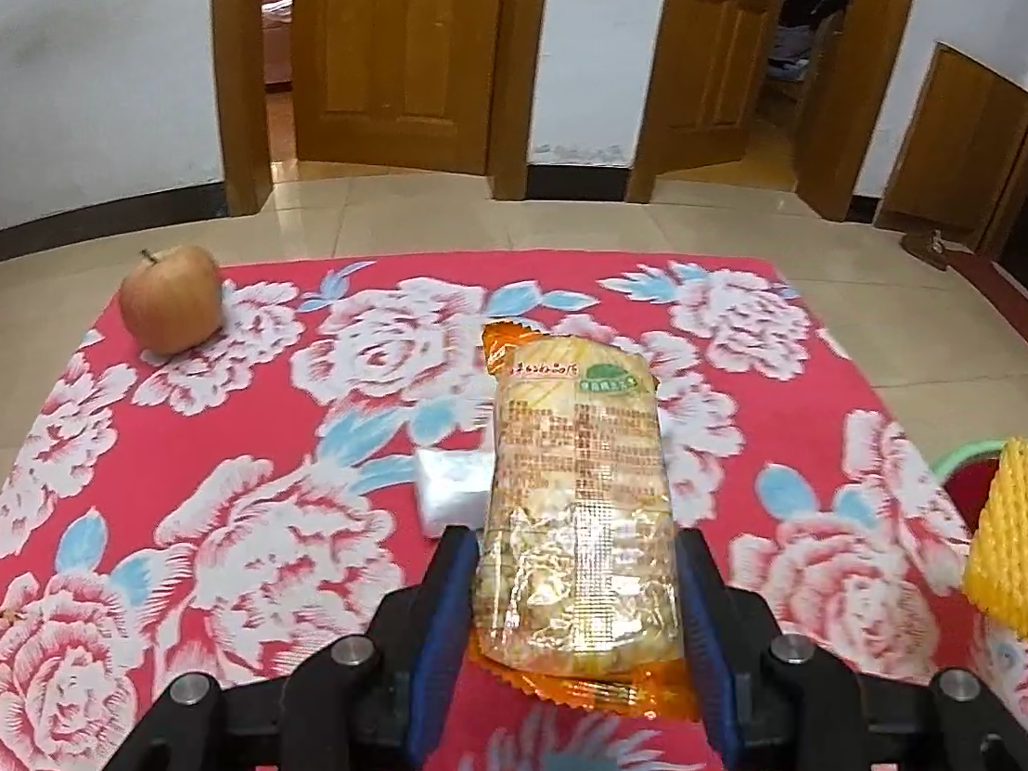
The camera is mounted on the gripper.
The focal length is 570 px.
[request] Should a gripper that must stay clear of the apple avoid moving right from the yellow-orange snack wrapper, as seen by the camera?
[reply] No.
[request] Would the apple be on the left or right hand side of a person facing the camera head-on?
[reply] Right.
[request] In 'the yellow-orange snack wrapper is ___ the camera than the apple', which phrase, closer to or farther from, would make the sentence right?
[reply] Closer to.
